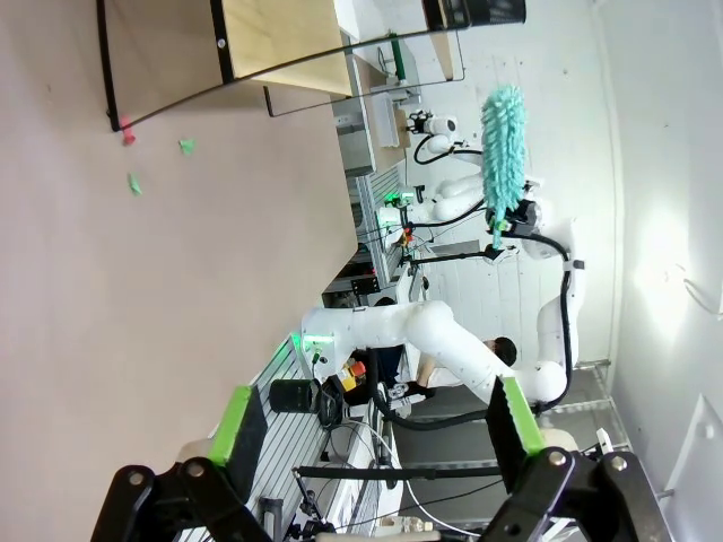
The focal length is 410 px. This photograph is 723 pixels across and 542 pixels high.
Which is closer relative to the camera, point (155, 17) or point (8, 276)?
point (8, 276)

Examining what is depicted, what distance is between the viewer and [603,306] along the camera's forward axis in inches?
129.78

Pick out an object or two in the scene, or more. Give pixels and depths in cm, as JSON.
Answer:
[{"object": "duster", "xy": [503, 148], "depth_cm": 72.1}, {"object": "shelf", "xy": [282, 45], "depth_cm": 39.7}]

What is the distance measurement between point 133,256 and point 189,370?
0.153 metres

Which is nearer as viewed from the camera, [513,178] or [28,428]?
[28,428]

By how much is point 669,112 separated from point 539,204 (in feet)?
5.996

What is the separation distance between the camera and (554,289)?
11.102 feet

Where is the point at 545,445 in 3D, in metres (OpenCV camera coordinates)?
(0.049, 0.045, 0.095)

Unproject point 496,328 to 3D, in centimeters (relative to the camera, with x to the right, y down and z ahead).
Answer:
(125.2, 47.3, 367.2)

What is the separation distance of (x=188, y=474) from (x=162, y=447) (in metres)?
0.368

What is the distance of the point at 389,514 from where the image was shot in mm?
1287

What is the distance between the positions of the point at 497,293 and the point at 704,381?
6.658 feet

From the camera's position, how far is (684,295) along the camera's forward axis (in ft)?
6.597

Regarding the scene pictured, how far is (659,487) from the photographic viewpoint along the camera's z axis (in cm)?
215.2

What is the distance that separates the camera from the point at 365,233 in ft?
6.783

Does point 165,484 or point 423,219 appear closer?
point 165,484

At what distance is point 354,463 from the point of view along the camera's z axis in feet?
3.491

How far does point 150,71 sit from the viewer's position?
40.4 cm
